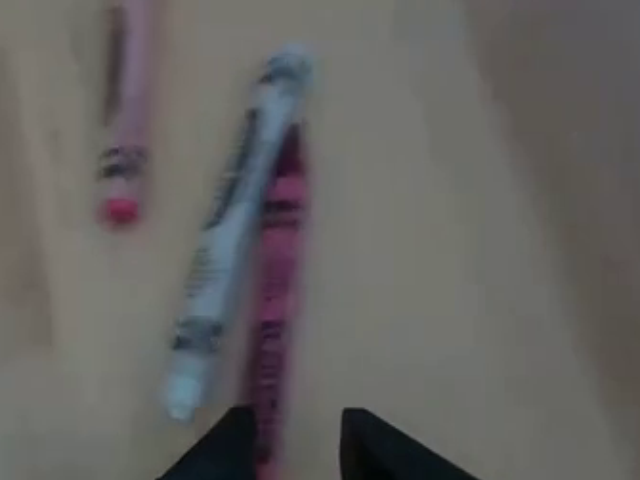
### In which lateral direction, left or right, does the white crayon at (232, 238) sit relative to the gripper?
Left.

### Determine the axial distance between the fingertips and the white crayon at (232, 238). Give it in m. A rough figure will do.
Approximately 0.03 metres.

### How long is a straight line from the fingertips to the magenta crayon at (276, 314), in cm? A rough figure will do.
Approximately 3 centimetres.

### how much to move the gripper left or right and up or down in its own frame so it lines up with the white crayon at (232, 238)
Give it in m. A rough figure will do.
0.01 metres to the left, 0.03 metres up.

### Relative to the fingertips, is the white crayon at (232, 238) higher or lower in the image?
Higher.

